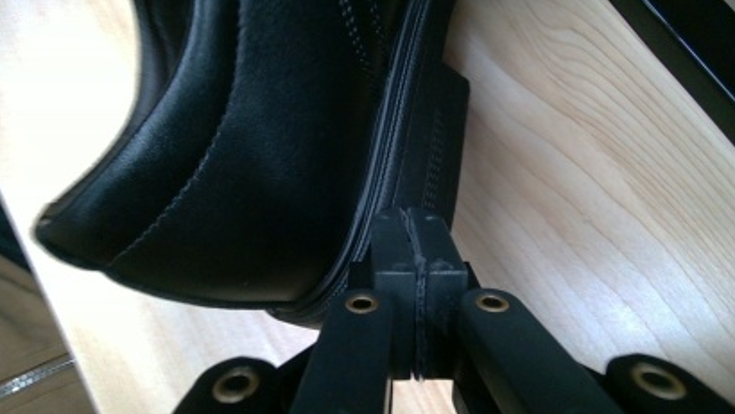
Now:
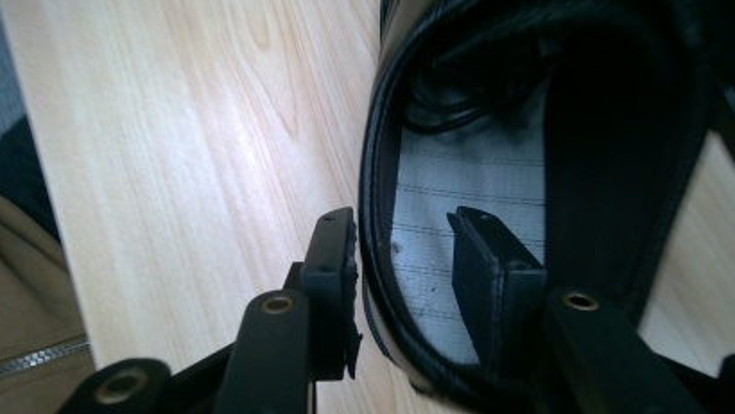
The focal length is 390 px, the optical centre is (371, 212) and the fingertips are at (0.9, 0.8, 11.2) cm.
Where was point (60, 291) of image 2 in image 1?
[37, 316]
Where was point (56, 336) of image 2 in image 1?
[35, 359]
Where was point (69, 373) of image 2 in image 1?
[55, 393]
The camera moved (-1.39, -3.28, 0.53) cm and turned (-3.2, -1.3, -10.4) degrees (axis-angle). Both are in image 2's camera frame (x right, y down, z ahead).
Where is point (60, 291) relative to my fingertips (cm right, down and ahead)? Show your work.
Same point in image 1: (37, 316)
Lens distortion: small
Without the rotation = (37, 316) rotated by (3.2, 1.3, 10.4) degrees = (44, 232)
Shift in y = 232 - 291 = -59 px
Pixels from centre = 232 - 212 = 20 px
Depth = (focal length × move down - pixels from centre × move ahead) / shift = (390 × (-3.28) - 20 × 0.53) / (-59) = (-1279.2 - 10.6) / (-59) = -1289.8 / (-59) = 21.9 cm
Right of the camera ≈ -17.7 cm
Down from the camera ≈ 4.5 cm
Offset = (right, down, depth) - fingertips = (-17.7, 4.5, 21.9) - (0.9, 0.8, 11.2) = (-18.6, 3.7, 10.7) cm
Is that point where the fingertips would close? no
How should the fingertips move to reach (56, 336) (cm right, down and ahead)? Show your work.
Same point in image 1: (35, 359)
Lens distortion: small
Without the rotation = (35, 359) rotated by (3.2, 1.3, 10.4) degrees = (37, 273)
Shift in y = 273 - 336 = -63 px
Pixels from centre = 273 - 212 = 61 px
Depth = (focal length × move down - pixels from centre × move ahead) / shift = (390 × (-3.28) - 61 × 0.53) / (-63) = (-1279.2 - 32.33) / (-63) = -1311.53 / (-63) = 20.8 cm
Right of the camera ≈ -17.0 cm
Down from the camera ≈ 6.7 cm
Offset = (right, down, depth) - fingertips = (-17.0, 6.7, 20.8) - (0.9, 0.8, 11.2) = (-17.9, 5.9, 9.6) cm
Is that point where the fingertips would close? no
